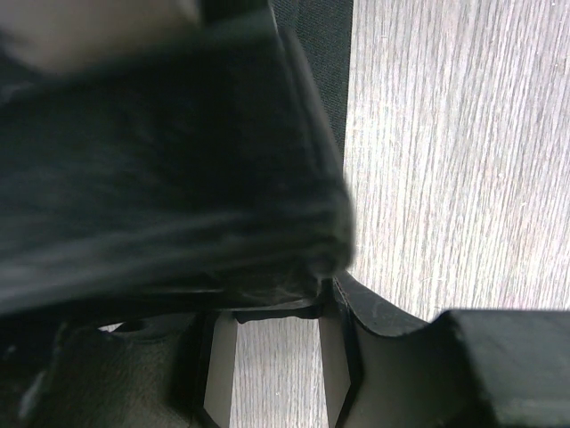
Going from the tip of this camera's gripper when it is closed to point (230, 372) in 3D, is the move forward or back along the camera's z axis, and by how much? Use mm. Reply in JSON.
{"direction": "back", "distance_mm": 34}

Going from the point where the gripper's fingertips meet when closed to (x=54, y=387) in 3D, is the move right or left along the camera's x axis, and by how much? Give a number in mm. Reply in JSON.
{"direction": "left", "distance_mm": 19}

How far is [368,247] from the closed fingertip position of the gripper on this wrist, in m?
0.041

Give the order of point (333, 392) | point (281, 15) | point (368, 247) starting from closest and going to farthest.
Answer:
point (333, 392) → point (281, 15) → point (368, 247)

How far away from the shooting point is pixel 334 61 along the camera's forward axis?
0.134 m

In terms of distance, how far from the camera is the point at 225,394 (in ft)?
0.352

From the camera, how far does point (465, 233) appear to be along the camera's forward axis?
0.521ft

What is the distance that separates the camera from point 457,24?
0.134 meters

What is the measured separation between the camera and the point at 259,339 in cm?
16.5

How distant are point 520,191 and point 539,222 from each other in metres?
0.019

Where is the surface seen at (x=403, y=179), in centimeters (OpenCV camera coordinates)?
(5.0, -1.6, 14.9)

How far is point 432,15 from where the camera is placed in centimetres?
13.2

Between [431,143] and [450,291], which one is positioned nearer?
[431,143]

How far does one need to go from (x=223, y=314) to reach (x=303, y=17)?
0.109 metres

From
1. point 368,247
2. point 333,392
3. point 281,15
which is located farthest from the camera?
point 368,247

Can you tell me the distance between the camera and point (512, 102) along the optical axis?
144 millimetres

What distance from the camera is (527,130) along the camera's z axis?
148mm

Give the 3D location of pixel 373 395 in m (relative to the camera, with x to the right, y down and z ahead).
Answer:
(0.016, 0.032, 0.062)

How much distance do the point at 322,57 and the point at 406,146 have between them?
5.0 centimetres

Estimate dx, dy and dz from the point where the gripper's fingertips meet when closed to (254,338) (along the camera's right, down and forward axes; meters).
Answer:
(-0.012, 0.039, 0.015)

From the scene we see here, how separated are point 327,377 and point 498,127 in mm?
122

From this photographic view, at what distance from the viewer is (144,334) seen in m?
0.064

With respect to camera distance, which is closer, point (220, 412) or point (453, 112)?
point (220, 412)

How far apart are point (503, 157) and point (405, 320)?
112 mm

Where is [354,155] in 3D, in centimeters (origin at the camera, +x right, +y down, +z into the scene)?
(2.8, -2.5, 14.5)

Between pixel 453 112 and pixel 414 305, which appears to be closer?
pixel 453 112

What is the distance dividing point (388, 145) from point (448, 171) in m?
0.030
